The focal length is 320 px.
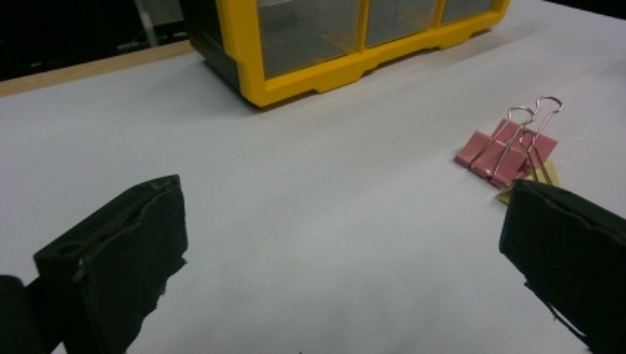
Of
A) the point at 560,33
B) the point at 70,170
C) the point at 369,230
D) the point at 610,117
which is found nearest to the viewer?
the point at 369,230

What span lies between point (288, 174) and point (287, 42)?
0.403 feet

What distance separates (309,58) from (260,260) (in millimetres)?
201

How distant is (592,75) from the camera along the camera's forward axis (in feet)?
1.19

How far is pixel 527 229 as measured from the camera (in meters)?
0.08

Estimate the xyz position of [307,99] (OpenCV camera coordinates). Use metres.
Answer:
(-0.005, -0.077, 0.315)

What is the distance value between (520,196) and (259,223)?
0.517 feet

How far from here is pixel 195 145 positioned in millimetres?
263

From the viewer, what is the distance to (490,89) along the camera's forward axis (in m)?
0.34

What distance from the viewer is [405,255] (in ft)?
0.64

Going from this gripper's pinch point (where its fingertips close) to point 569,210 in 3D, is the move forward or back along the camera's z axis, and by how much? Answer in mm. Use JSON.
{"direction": "back", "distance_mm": 42}

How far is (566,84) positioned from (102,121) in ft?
1.54

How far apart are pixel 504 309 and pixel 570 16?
0.54 metres

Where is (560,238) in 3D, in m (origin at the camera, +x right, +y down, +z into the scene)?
(0.055, 0.014, 0.071)

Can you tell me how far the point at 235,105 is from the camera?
30.5 cm

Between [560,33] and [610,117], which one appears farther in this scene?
[560,33]

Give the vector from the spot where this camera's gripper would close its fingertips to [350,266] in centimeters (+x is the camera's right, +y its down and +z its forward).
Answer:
(1.3, 4.5, 7.5)

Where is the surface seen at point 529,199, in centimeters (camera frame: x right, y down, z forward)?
(5.4, 0.6, 7.9)

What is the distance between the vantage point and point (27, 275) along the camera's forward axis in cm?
18.1

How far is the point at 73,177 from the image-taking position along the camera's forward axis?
0.769 ft

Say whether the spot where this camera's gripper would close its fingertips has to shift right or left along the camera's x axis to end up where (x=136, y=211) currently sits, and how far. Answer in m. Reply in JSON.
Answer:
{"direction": "left", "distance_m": 0.049}

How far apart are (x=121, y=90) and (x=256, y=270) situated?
9.84 inches

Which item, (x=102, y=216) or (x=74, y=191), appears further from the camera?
(x=74, y=191)

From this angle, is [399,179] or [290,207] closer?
[290,207]

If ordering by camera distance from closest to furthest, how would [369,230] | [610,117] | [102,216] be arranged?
[102,216], [369,230], [610,117]

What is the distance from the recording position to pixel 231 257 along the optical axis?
0.19 metres

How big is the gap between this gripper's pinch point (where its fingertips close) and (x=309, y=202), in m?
0.11
